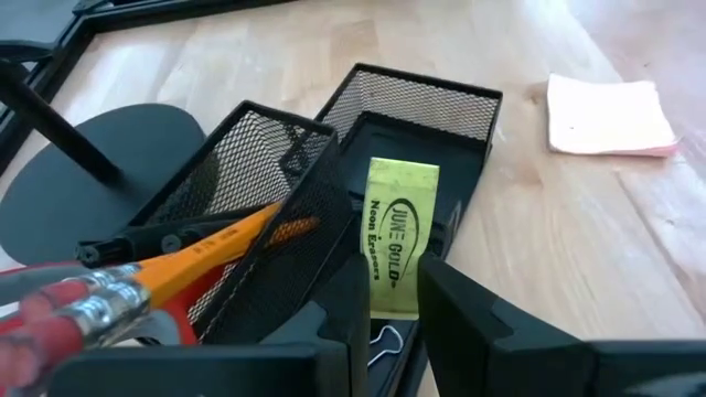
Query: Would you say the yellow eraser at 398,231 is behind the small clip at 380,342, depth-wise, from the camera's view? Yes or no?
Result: no
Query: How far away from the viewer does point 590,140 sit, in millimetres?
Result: 247 millimetres
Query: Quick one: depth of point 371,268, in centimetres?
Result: 10.2 centimetres
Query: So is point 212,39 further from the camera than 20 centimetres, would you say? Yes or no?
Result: yes
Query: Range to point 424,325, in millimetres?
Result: 93 millimetres
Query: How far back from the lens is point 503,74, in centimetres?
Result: 30.1 centimetres
